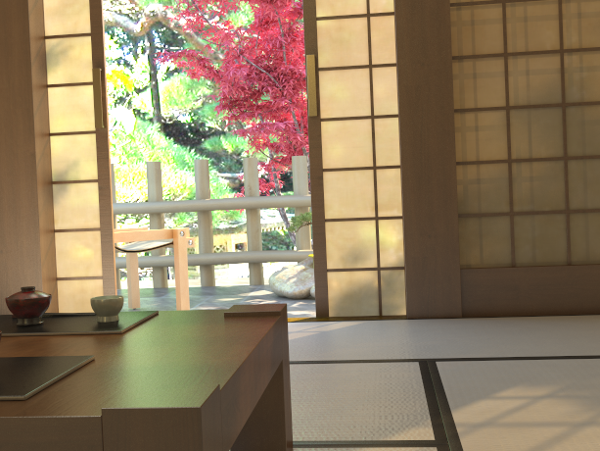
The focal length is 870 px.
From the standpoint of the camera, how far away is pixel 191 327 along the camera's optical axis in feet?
5.97

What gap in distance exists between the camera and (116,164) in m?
10.3

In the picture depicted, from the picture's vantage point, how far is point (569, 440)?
2084 millimetres

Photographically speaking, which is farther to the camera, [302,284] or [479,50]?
[302,284]

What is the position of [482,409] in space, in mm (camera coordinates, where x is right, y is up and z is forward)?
(498, -502, 2402)

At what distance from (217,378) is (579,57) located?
3.29 metres

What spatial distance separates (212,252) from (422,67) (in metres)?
3.41

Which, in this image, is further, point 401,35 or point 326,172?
point 326,172

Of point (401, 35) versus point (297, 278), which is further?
point (297, 278)

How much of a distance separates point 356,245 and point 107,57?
6.76 metres

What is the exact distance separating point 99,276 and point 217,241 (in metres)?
6.05

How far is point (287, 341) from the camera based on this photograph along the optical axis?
2.06m

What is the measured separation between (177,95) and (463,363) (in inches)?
311

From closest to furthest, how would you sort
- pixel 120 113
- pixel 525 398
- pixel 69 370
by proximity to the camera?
pixel 69 370, pixel 525 398, pixel 120 113

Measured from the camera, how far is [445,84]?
13.3ft

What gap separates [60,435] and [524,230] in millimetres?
3332

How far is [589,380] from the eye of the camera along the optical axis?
2696 millimetres

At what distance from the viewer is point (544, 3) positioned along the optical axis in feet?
13.4

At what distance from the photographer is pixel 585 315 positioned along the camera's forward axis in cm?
400

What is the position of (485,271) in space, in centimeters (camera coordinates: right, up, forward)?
(87, -21, 412)

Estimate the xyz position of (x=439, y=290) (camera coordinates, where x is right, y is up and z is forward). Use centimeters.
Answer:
(65, -30, 410)

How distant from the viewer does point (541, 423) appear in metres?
2.24

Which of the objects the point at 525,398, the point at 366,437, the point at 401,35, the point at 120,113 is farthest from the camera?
the point at 120,113
